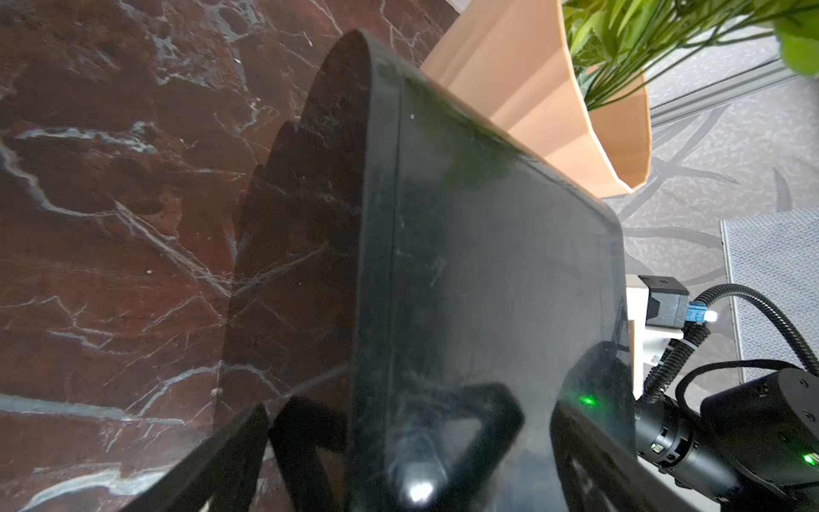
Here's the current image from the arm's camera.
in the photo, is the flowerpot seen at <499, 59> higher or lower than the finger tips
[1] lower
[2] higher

2

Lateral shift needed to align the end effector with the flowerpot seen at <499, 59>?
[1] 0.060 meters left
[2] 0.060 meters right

2

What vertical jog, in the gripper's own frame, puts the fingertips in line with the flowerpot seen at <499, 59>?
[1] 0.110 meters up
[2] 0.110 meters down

1

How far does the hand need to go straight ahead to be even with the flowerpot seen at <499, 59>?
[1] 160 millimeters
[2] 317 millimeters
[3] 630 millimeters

1

